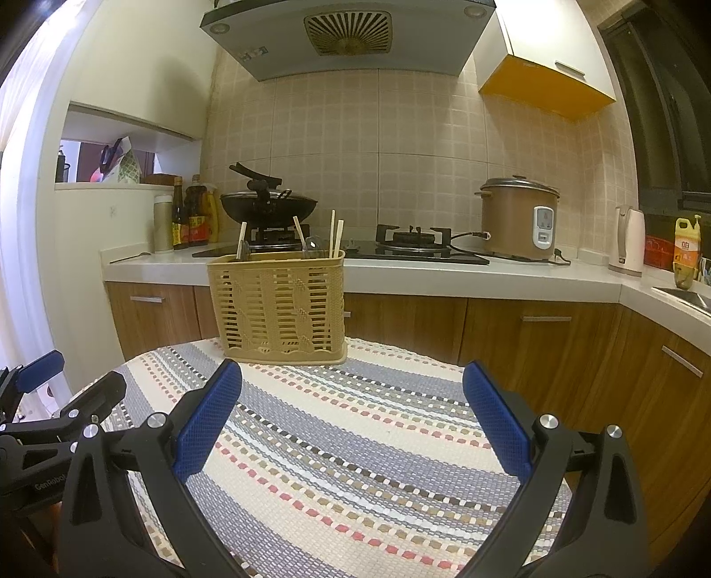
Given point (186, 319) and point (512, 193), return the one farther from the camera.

point (512, 193)

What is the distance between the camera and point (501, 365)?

528 millimeters

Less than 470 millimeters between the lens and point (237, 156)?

no

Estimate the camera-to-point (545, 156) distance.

884 millimeters

